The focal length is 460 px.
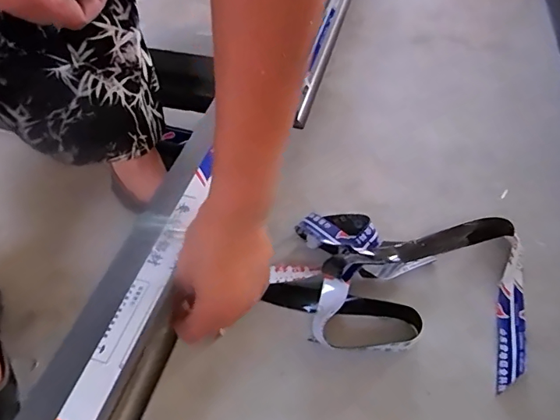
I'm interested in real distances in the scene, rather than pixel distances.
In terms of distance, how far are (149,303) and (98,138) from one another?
0.875ft

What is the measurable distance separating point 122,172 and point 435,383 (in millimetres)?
470

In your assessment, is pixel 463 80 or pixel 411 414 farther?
pixel 463 80

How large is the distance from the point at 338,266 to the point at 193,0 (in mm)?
1050

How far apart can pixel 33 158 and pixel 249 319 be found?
20.72 inches

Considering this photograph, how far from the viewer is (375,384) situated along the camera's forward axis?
51.1 cm

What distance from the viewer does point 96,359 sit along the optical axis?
1.085 ft

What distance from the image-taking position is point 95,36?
45.6 cm

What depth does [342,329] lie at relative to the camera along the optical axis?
0.555m

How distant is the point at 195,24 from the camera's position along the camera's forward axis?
1315 mm

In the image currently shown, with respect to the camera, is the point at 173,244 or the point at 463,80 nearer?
the point at 173,244

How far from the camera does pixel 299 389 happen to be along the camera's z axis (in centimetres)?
51.3

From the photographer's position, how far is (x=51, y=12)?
32.0 centimetres

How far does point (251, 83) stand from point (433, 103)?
2.129 feet

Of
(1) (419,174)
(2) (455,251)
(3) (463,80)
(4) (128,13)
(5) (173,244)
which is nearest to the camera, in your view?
(5) (173,244)

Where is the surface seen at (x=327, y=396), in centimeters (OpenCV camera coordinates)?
(5.3, 20.8, 50.6)

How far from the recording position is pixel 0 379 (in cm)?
48.1

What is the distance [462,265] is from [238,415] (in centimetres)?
34.4

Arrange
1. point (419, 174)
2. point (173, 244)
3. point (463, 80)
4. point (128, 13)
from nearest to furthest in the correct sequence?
point (173, 244)
point (128, 13)
point (419, 174)
point (463, 80)

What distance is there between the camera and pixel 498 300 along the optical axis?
575 mm

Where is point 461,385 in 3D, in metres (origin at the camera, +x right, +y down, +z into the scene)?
(0.201, 0.194, 0.503)

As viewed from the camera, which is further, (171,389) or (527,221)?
(527,221)

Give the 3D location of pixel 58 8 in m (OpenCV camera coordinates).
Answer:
(-0.157, -0.142, 0.321)
